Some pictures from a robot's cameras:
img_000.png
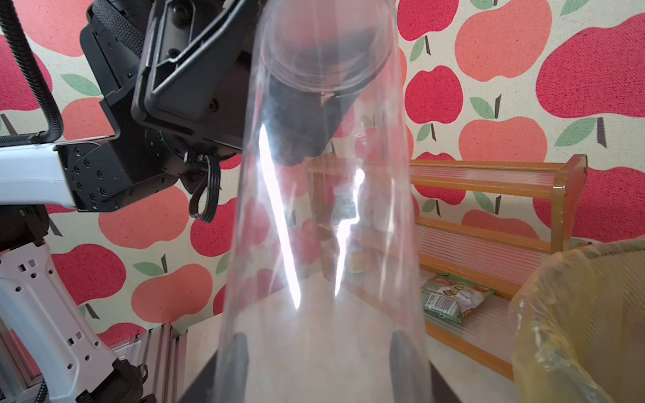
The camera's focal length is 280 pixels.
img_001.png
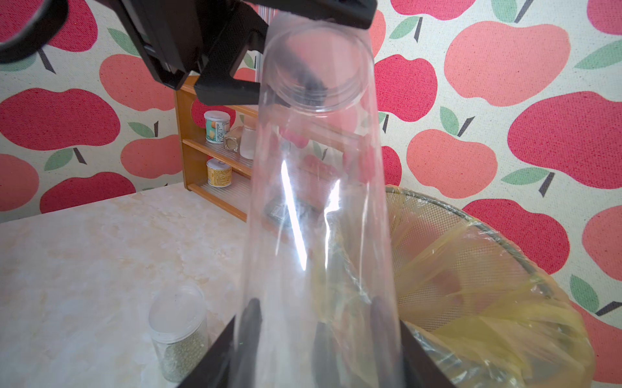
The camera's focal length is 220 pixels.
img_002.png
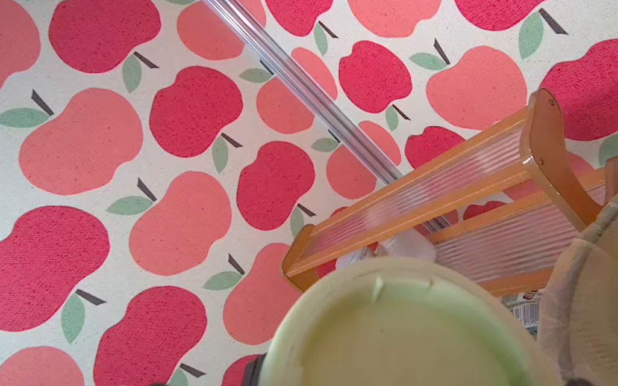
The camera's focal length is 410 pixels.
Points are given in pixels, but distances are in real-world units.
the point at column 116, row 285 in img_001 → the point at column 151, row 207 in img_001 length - 0.234m
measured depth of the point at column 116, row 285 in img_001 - 0.410m
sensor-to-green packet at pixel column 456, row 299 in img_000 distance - 0.565m
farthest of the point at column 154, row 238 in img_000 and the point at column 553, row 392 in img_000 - the point at column 154, row 238 in img_000
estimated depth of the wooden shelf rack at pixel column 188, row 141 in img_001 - 0.601m
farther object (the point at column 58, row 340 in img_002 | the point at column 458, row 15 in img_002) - the point at column 58, row 340 in img_002
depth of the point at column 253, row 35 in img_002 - 0.872m
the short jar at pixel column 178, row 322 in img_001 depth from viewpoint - 0.270m
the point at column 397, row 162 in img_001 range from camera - 0.595m
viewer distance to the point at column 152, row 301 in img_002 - 0.752m
